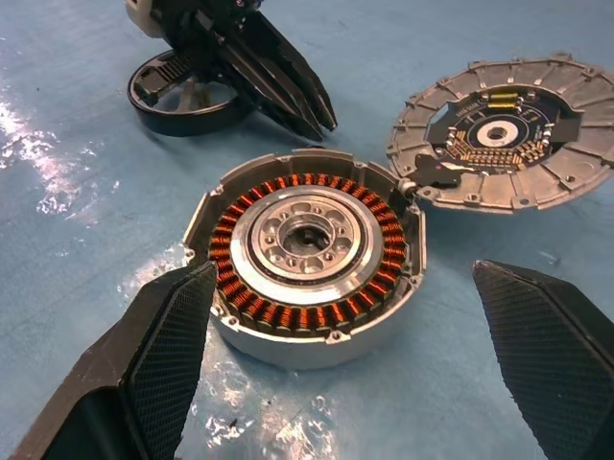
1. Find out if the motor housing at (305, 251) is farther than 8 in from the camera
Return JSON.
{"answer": false}
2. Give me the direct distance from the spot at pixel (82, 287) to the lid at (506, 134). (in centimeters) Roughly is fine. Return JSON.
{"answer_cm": 21}
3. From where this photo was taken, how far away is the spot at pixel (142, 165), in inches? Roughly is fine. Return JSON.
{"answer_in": 9}
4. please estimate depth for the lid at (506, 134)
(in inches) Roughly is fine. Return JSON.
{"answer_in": 7}
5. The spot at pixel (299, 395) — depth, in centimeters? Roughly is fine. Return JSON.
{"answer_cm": 14}
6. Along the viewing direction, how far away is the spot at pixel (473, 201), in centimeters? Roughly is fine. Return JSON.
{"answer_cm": 15}
